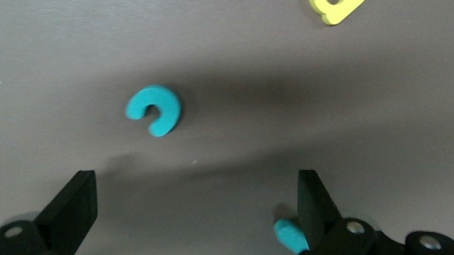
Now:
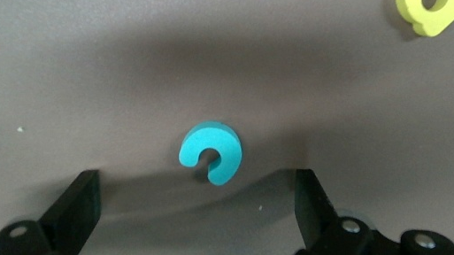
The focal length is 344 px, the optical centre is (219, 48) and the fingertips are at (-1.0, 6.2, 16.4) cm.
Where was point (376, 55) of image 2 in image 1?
[293, 39]
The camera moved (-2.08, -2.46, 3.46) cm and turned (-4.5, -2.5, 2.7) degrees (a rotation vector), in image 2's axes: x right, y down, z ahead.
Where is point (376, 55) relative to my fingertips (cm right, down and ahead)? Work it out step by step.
Same point in image 1: (293, 39)
Lens distortion: small
Corrected for the turn = (293, 39) rotated by (4.5, 2.5, -2.7) degrees = (308, 8)
Shift in x = 308 - 376 = -68 px
Pixels from centre = 308 - 219 = 89 px
Depth = (focal length * move right - pixels from centre * move ahead) / shift = (344 * (-2.08) - 89 * 3.46) / (-68) = (-715.52 - 307.94) / (-68) = -1023.46 / (-68) = 15.1 cm
Right of the camera = (x - centre x) * depth / focal length = (376 - 219) * 15.1 / 344 = 6.9 cm
Down from the camera = (y - centre y) * depth / focal length = (55 - 48) * 15.1 / 344 = 0.3 cm
Offset = (right, down, depth) - fingertips = (6.9, 0.3, 15.1) - (-1.0, 6.2, 16.4) = (7.9, -5.9, -1.3) cm
Is that point where the fingertips would close? no
